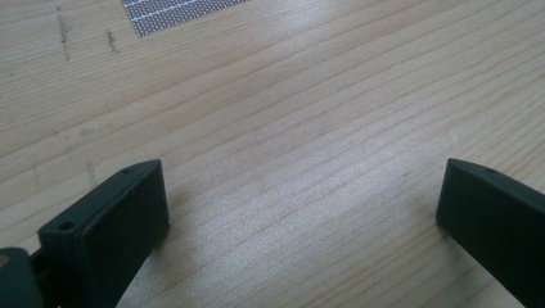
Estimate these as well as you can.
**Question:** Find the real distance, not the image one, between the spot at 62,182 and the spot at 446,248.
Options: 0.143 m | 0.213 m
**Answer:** 0.143 m

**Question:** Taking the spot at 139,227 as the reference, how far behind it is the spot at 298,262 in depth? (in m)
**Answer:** 0.021 m

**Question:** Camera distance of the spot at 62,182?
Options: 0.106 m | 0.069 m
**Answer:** 0.106 m

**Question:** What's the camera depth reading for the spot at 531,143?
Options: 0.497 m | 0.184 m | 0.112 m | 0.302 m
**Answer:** 0.112 m

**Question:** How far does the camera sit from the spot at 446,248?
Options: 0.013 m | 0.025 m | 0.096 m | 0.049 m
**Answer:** 0.096 m

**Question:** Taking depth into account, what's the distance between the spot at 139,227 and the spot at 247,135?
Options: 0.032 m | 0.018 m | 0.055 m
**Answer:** 0.055 m

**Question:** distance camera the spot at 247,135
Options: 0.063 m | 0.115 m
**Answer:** 0.115 m

